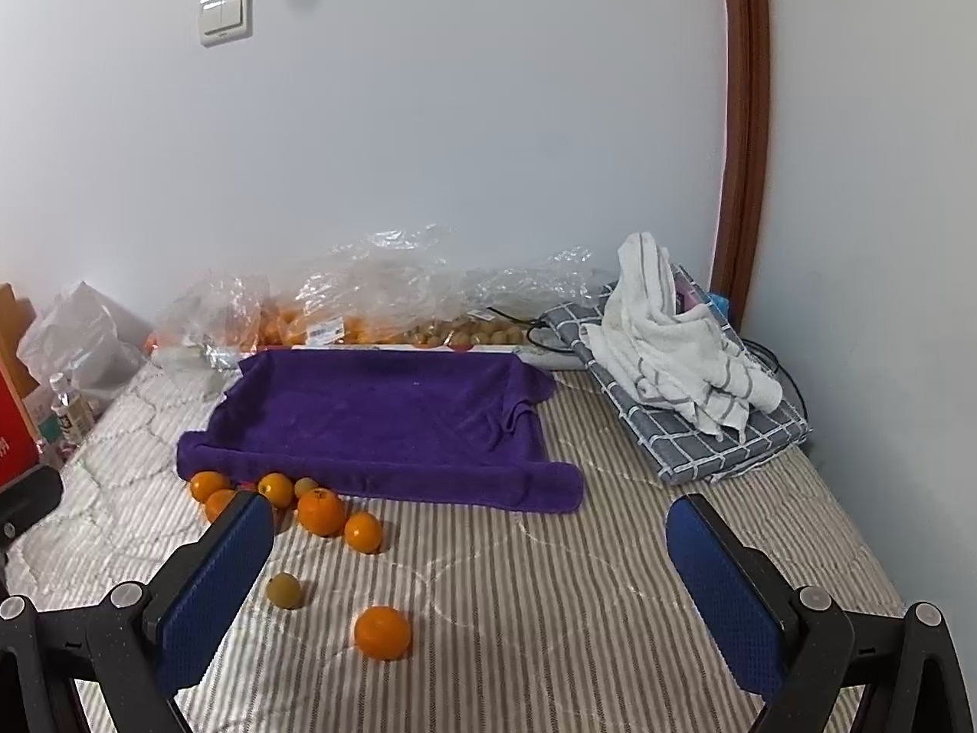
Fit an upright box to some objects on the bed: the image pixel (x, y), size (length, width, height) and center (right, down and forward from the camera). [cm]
- orange fruit: [380, 632], [3.4, 3.2, 3.3], [-7.0, 18.6, 27.7] cm
- orange fruit: [362, 531], [2.8, 2.3, 2.6], [-10.0, 14.1, 35.9] cm
- orange fruit: [320, 511], [3.7, 2.8, 3.3], [-13.9, 13.0, 37.1] cm

